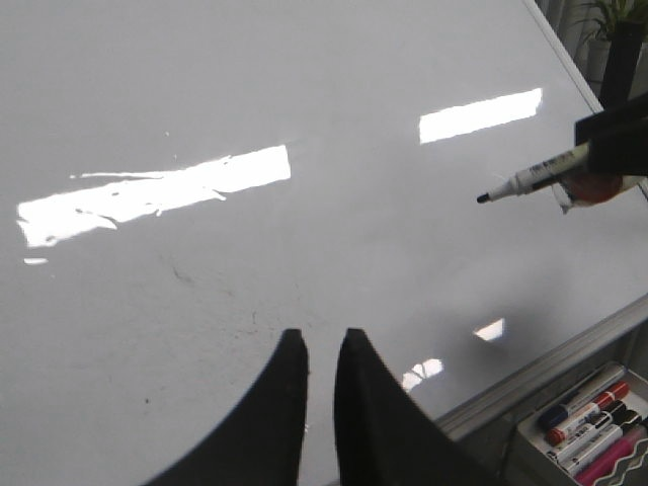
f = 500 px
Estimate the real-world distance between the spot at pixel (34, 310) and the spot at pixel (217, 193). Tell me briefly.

Approximately 123 mm.

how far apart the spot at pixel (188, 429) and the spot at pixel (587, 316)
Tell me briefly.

About 347 mm.

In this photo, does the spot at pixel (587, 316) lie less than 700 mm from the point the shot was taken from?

Yes

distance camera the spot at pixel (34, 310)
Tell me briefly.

Close to 262 mm.

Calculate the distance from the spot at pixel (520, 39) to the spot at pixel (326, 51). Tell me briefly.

Just about 267 mm.

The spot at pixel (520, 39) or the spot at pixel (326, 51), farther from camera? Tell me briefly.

The spot at pixel (520, 39) is further.

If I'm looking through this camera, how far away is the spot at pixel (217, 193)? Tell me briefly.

Close to 330 mm.

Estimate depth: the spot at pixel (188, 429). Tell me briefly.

It's 270 mm away.

